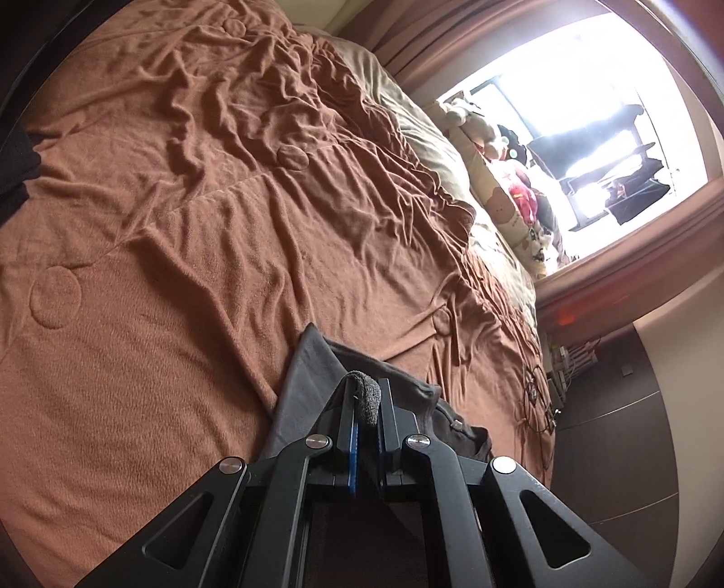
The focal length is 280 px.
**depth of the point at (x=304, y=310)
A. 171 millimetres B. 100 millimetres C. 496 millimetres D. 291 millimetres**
D

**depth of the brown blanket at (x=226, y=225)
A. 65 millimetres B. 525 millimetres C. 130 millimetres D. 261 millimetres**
D

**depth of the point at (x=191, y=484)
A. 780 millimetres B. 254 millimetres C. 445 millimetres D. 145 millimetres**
D

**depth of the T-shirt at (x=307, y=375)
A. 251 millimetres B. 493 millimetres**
A

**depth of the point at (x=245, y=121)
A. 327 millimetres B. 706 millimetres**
A

